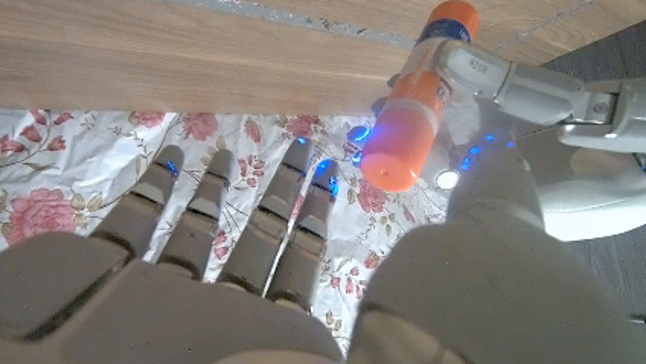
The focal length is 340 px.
Operator: How far is the spot at pixel (143, 83) from where the picture was taken? Use millimetres. Answer in JSON.
Robot: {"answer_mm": 420}
Operator: Please identify which of the spot at pixel (19, 3) and the spot at pixel (279, 128) is nearest the camera. Answer in JSON.
Robot: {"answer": "spot at pixel (19, 3)"}
Operator: How far away from the viewer does the spot at pixel (310, 90) sit? Use millimetres. Answer in JSON.
Robot: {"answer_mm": 589}
Operator: I want to know how far the spot at pixel (337, 288) is from the camera. Use millimetres. Answer in JSON.
Robot: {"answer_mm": 631}
